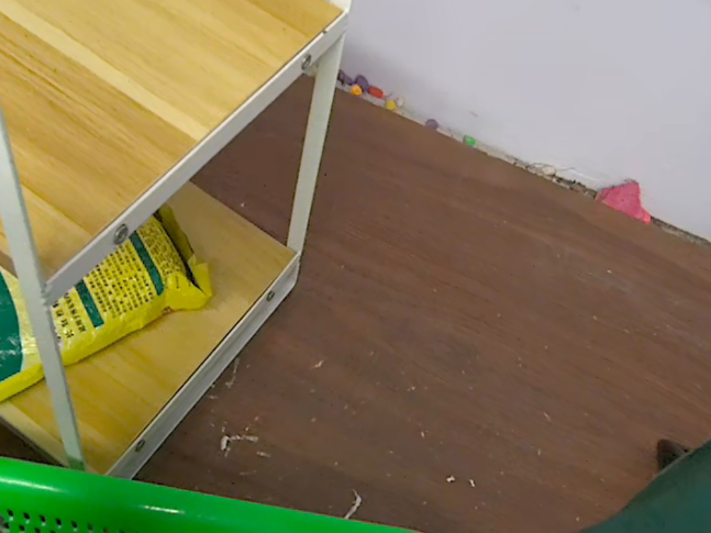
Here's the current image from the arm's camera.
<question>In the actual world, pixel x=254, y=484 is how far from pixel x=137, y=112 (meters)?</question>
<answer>About 0.228 m.</answer>
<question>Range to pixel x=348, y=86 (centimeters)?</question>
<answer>It's 67.6 cm away.</answer>
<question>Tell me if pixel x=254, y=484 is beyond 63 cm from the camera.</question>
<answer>no</answer>
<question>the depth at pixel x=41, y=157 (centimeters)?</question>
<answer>Looks like 28.0 cm.</answer>
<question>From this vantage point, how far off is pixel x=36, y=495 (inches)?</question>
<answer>It's about 12.2 in away.</answer>
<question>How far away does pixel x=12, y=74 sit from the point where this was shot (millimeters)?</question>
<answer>Close to 301 mm.</answer>
